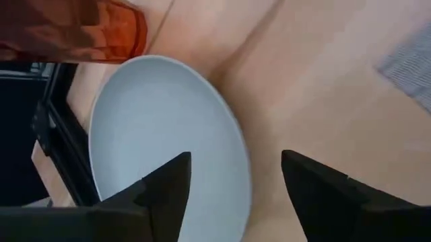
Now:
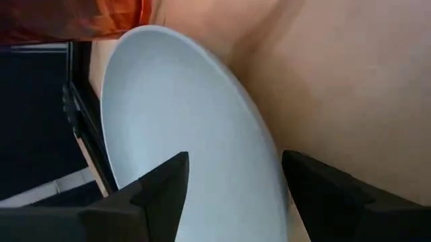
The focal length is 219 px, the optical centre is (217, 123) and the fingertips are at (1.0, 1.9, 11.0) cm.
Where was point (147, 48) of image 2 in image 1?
[144, 72]
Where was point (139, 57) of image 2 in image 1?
[135, 79]
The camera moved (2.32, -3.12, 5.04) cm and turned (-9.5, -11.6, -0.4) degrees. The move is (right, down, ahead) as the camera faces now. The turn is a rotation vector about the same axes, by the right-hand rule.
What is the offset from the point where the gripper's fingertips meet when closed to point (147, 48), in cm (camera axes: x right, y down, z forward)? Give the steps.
Same point in image 1: (144, 72)
Lens distortion: small
With the camera's turn undone = (144, 72) rotated by (9.5, 11.6, 0.4) degrees = (189, 35)
Shift in x = 189 - 147 = 42 px
Pixels from centre = 189 - 217 = -28 px
Depth = (focal length · move right - pixels from centre · move ahead) / shift = (219 · 2.32 - (-28) · 5.04) / 42 = (508.08 - (-141.12)) / 42 = 649.2 / 42 = 15.5 cm
Right of the camera = (x - centre x) · depth / focal length = (147 - 217) · 15.5 / 219 = -5.0 cm
Down from the camera = (y - centre y) · depth / focal length = (48 - 123) · 15.5 / 219 = -5.3 cm
Offset = (right, down, depth) - fingertips = (-5.0, -5.3, 15.5) - (1.0, 1.9, 11.0) = (-6.0, -7.2, 4.5) cm
Would the fingertips close on that exact spot? no
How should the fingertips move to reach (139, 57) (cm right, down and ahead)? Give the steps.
Same point in image 1: (135, 79)
Lens distortion: small
With the camera's turn undone = (135, 79) rotated by (9.5, 11.6, 0.4) degrees = (180, 43)
Shift in x = 180 - 139 = 41 px
Pixels from centre = 180 - 217 = -37 px
Depth = (focal length · move right - pixels from centre · move ahead) / shift = (219 · 2.32 - (-37) · 5.04) / 41 = (508.08 - (-186.48)) / 41 = 694.56 / 41 = 16.9 cm
Right of the camera = (x - centre x) · depth / focal length = (139 - 217) · 16.9 / 219 = -6.0 cm
Down from the camera = (y - centre y) · depth / focal length = (57 - 123) · 16.9 / 219 = -5.1 cm
Offset = (right, down, depth) - fingertips = (-6.0, -5.1, 16.9) - (1.0, 1.9, 11.0) = (-7.0, -7.0, 5.9) cm
Would the fingertips close on that exact spot? no
